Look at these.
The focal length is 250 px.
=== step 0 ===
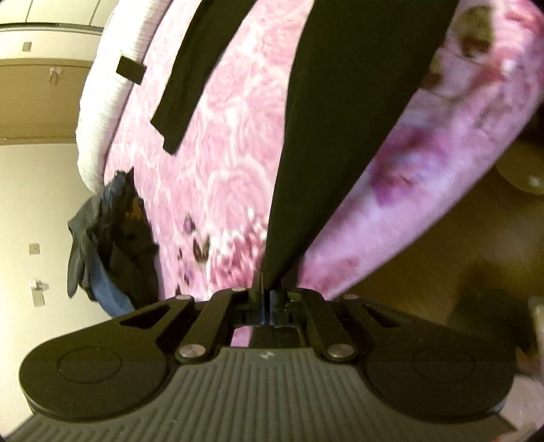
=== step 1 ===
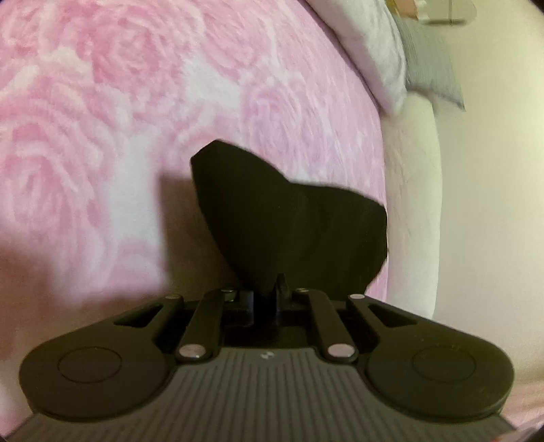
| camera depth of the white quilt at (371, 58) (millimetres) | 528 |
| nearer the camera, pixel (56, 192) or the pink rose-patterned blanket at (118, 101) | pixel (56, 192) |
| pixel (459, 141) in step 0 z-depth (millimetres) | 178 |
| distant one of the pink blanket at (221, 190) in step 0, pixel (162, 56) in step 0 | pixel (162, 56) in step 0 |
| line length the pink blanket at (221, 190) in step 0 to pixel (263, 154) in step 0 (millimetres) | 105 |
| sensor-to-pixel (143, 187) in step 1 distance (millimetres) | 144 |
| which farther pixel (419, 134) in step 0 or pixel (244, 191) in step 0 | pixel (244, 191) in step 0 |
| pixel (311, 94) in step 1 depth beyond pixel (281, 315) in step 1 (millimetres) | 245 |
